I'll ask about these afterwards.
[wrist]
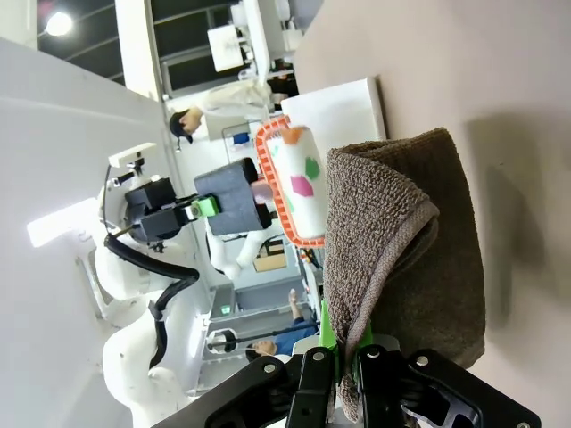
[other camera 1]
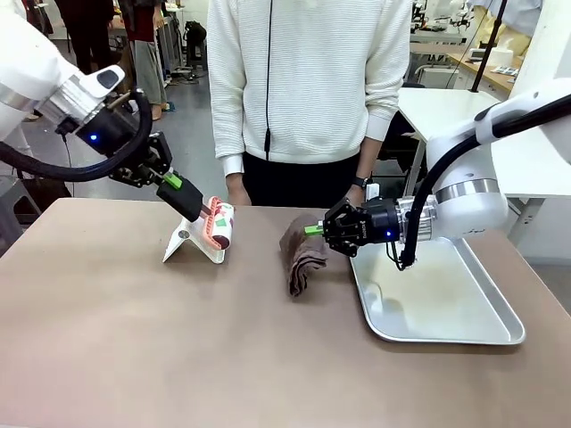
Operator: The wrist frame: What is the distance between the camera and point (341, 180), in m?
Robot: Roughly 0.122 m
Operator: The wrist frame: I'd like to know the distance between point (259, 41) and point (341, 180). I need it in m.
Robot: Roughly 1.541 m
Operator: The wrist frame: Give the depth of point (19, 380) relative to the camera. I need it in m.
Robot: Roughly 1.273 m
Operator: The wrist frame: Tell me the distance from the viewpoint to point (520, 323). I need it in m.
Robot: Roughly 0.155 m
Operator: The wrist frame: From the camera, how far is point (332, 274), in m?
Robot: Roughly 0.120 m
